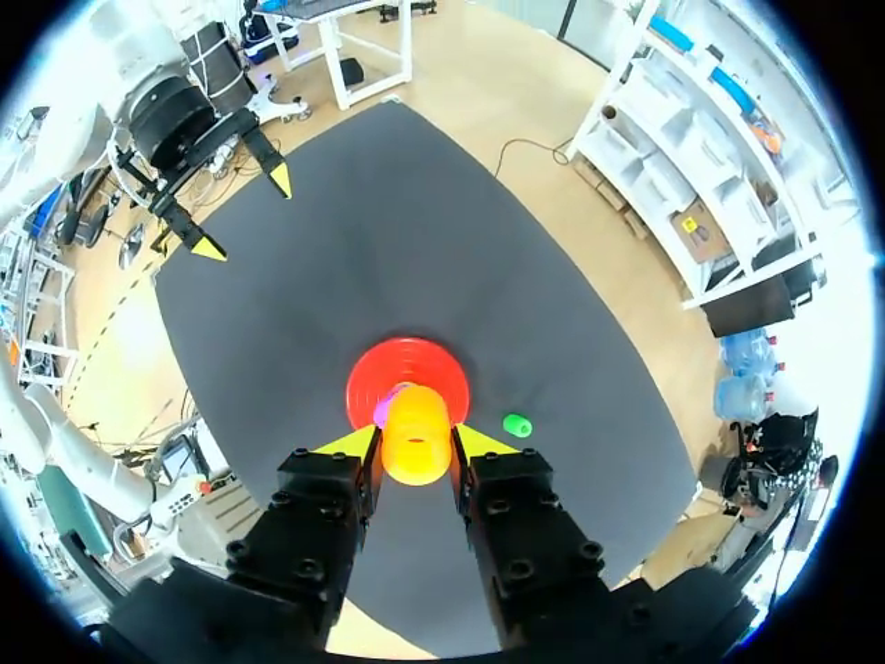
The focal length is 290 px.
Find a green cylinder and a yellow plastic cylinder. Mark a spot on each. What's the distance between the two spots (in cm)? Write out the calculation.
Green cylinder: at (517, 425), depth ≈ 35.5 cm
Yellow plastic cylinder: at (416, 443), depth ≈ 10.4 cm
Gap in the image plane ≈ 15.3 cm
Depth gap = 35.5 - 10.4 = 25.1 cm
Straight-line distance = sqrt(gap in the image plane^2 + depth gap^2) = sqrt(15.3^2 + 25.1^2) = 29.4 cm
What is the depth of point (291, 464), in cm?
7.7
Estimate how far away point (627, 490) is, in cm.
37.6
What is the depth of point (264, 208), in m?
0.458
